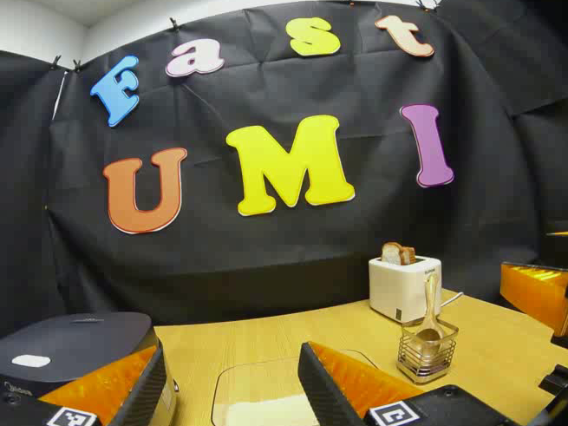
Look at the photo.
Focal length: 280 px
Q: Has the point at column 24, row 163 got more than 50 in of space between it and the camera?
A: No
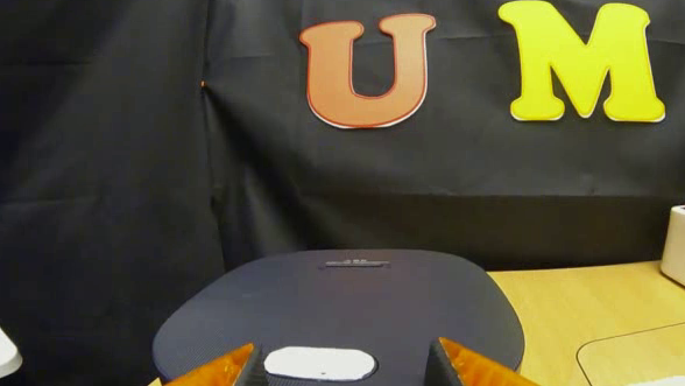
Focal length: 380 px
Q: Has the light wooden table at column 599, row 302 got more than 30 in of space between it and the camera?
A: No
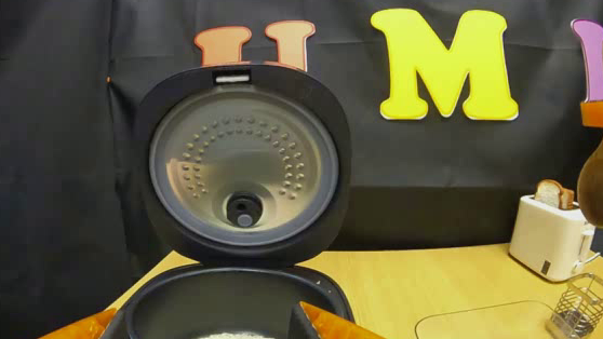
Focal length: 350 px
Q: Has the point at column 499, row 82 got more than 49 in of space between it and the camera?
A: No
